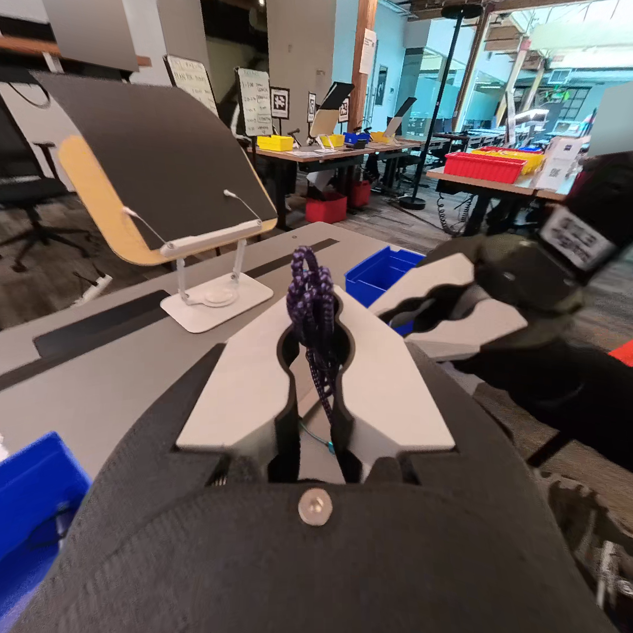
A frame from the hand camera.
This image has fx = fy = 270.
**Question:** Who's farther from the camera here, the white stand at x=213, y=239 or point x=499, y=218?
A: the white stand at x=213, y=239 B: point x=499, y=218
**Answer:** B

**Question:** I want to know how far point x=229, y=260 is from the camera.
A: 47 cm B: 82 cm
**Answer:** B

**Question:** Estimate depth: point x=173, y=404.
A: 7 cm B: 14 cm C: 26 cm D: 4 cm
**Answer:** A

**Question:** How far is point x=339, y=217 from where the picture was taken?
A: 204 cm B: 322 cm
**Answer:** B

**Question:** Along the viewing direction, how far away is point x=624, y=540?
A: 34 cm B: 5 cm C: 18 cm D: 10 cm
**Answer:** A

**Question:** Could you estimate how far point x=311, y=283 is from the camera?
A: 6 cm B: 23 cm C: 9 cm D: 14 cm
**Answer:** C

